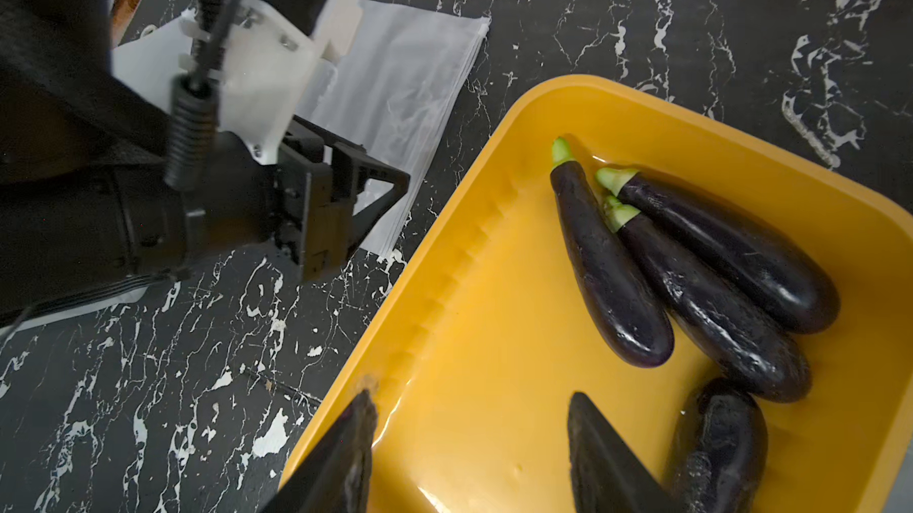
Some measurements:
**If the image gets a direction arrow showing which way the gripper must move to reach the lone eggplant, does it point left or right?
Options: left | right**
right

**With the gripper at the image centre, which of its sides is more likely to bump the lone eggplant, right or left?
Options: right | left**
right

